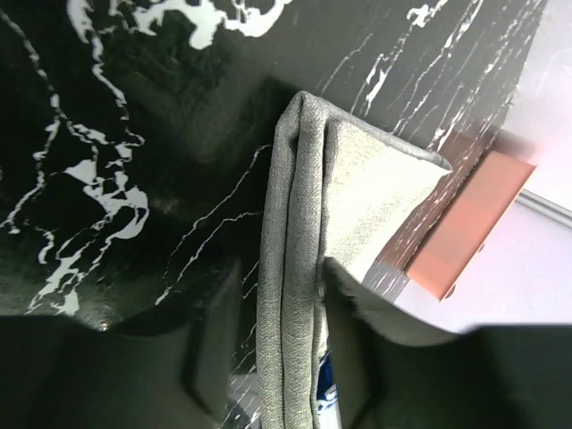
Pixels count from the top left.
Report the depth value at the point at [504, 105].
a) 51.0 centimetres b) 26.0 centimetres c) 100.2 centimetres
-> a
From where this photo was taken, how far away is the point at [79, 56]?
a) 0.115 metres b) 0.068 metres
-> b
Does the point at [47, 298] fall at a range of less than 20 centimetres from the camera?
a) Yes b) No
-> a
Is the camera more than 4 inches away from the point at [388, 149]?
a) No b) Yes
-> b
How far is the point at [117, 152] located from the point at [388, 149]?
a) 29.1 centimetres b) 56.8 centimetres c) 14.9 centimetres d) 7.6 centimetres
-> c
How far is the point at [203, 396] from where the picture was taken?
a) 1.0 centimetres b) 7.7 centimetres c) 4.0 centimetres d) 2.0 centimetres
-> b
